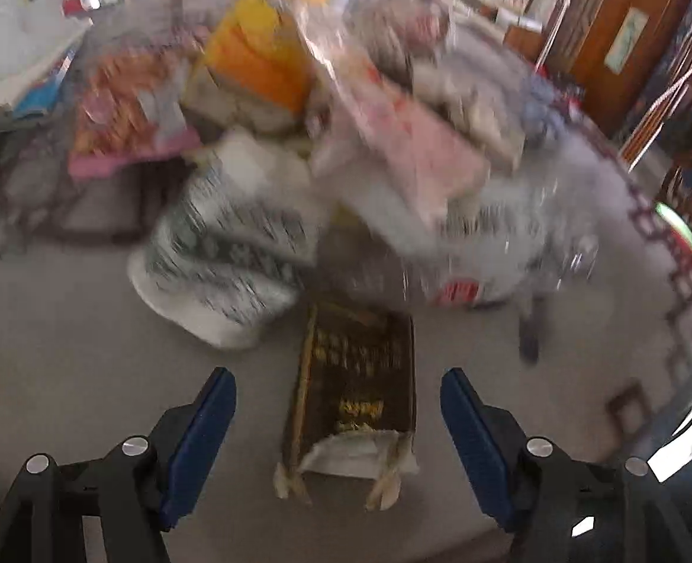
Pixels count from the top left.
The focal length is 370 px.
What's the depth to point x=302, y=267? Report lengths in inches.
Somewhere near 5.4 in.
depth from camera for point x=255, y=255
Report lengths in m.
About 0.128 m from the camera.
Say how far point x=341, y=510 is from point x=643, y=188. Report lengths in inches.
That's roughly 16.4 in.
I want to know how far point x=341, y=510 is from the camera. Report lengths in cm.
The depth is 12.8 cm.
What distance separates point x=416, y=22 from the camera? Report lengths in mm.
Looks like 159 mm.
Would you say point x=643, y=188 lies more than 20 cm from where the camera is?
yes
